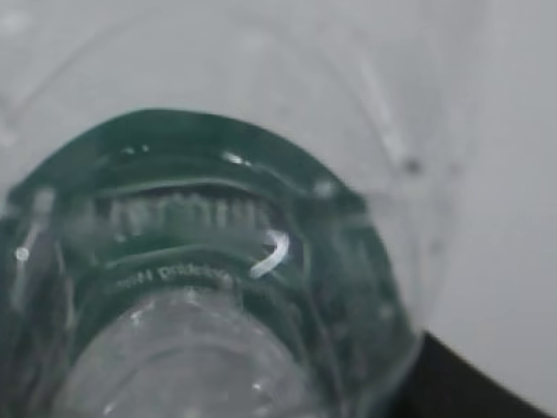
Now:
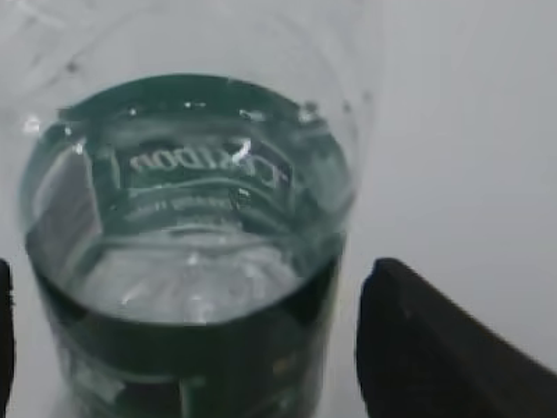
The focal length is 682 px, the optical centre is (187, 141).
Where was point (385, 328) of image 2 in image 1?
on the gripper
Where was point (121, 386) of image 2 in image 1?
out of view
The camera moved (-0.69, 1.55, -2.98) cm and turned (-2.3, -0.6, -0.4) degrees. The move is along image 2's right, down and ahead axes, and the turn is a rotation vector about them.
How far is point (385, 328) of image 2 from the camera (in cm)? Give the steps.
Same point in image 1: it moves with the camera, so can't triangulate
Depth ≈ 11.0 cm
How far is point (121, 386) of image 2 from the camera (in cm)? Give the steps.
Same point in image 1: out of view, so can't triangulate
Depth ≈ 11.2 cm
